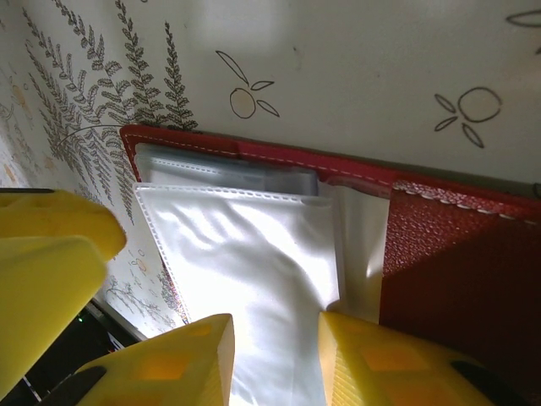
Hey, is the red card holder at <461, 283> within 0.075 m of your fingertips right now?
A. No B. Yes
B.
